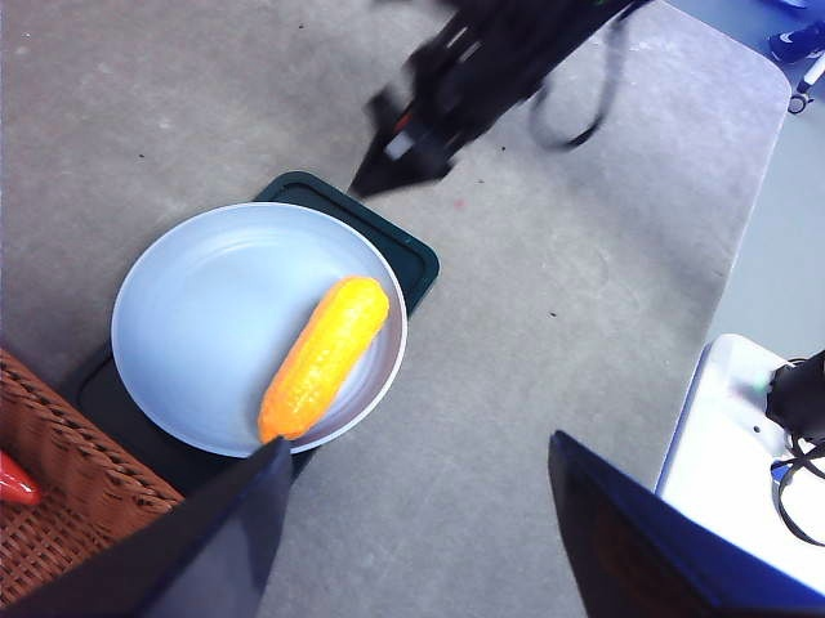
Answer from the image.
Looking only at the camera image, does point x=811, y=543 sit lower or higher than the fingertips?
lower

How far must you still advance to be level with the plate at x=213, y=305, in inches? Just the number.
12.4

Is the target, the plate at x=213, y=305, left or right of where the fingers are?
left

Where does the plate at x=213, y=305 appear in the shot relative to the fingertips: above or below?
above

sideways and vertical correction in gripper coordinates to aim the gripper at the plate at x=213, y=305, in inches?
left by 6.3, down by 3.3

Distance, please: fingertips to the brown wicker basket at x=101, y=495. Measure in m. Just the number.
0.296

